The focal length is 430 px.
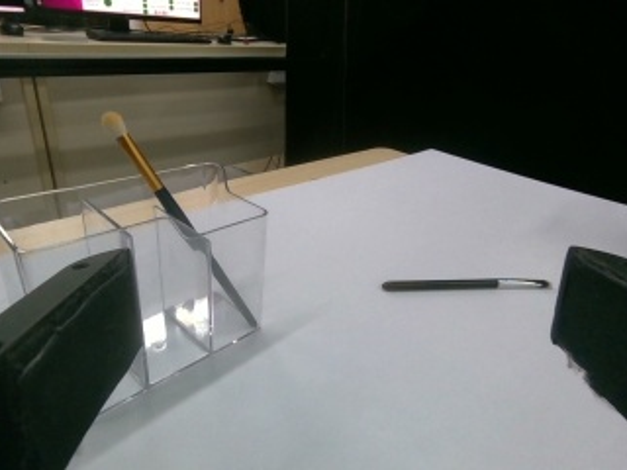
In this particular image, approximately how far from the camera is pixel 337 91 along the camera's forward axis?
5.184 feet

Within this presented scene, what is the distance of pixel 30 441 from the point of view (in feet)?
0.179

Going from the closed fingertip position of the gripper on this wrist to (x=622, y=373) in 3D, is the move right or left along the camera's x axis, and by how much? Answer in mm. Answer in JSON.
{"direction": "right", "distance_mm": 47}

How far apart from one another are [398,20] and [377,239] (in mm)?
1326

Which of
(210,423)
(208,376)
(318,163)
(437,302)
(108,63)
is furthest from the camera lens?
(108,63)

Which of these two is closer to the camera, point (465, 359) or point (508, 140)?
point (465, 359)

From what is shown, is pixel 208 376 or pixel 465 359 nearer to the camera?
pixel 208 376

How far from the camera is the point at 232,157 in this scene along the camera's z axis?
1.931 meters

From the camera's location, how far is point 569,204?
22.07 inches

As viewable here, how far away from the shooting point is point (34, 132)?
1.266 m

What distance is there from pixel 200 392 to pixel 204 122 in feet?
5.424

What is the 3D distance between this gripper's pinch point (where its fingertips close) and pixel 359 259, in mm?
276

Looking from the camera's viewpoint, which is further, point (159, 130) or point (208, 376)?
point (159, 130)

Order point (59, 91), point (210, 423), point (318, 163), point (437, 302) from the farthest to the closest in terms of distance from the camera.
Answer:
point (59, 91) > point (318, 163) > point (437, 302) > point (210, 423)

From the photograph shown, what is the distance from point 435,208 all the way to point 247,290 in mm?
317

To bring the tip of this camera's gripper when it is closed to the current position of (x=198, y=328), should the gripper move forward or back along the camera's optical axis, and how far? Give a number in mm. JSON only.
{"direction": "forward", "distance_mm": 129}

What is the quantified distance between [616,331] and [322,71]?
1558 mm

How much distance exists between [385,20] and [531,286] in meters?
1.419

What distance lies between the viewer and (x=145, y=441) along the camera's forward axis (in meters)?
0.206

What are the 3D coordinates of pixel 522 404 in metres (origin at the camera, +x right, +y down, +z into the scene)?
(0.123, 0.100, 0.252)

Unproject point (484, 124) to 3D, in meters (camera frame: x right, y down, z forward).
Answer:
(0.537, -0.348, 1.342)

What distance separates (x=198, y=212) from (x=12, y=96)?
4.148 feet

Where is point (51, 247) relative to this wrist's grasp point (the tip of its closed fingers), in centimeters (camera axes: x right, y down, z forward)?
(-11.2, -0.2, 5.4)

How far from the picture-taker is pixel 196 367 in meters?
0.252

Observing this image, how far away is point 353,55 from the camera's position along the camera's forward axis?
1.570 meters

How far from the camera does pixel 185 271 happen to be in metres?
0.219

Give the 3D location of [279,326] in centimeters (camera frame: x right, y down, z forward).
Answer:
(-2.4, 6.3, 29.4)
